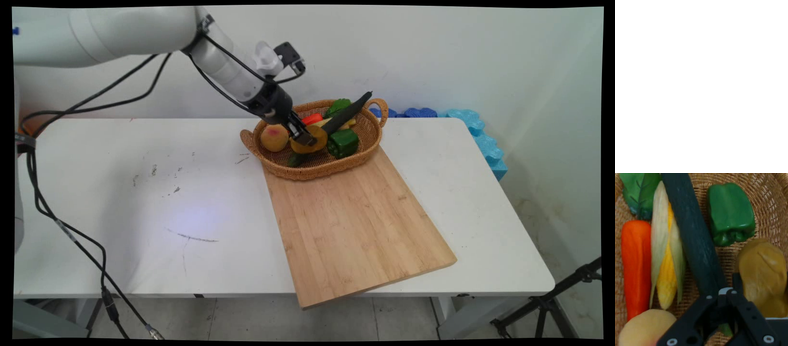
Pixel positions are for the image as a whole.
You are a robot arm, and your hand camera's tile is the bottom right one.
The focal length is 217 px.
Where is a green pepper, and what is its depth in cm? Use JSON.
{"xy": [729, 212], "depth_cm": 28.5}
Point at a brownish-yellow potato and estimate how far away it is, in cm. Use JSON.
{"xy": [765, 277], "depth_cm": 18.1}
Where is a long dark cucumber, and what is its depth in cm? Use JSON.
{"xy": [693, 241], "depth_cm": 27.1}
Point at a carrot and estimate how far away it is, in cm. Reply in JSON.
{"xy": [636, 262], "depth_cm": 29.3}
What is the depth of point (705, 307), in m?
0.132
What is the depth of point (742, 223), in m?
0.283
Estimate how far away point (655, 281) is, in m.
0.293
